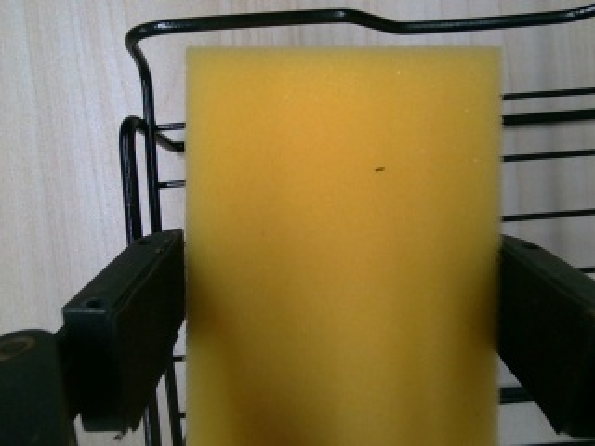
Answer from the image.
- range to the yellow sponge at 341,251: 73 mm
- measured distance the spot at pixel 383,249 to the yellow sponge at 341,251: 8 mm
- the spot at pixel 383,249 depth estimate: 73 mm
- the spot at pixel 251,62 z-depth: 73 mm
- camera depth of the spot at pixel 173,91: 155 mm
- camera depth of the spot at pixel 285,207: 72 mm
